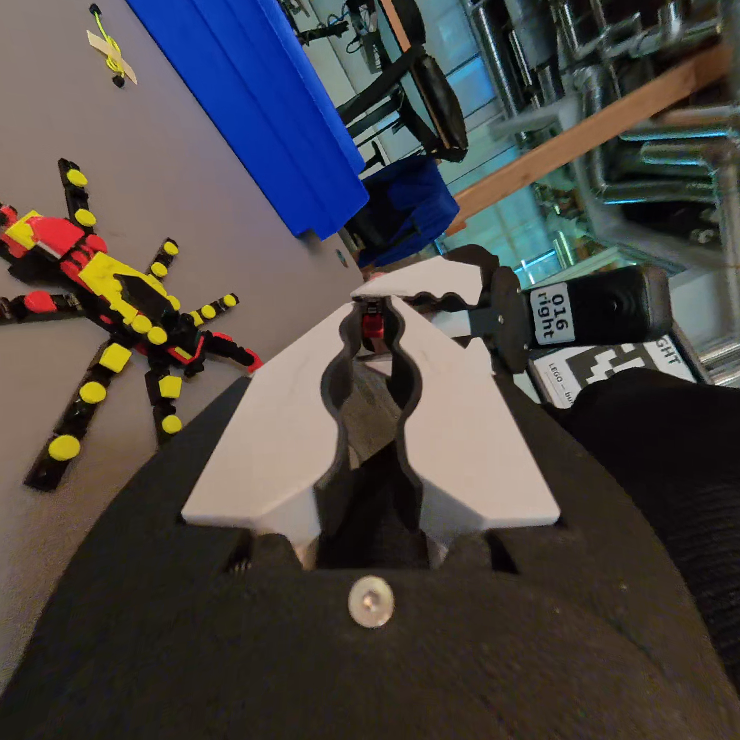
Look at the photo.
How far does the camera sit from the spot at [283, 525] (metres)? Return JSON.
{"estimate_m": 0.07}
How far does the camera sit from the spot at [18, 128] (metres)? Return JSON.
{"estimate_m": 0.17}
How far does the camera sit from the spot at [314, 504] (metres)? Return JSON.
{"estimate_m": 0.07}
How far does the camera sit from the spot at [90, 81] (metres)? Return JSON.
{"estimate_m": 0.23}
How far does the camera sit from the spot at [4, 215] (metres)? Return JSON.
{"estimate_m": 0.14}
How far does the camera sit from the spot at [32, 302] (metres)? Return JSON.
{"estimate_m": 0.14}
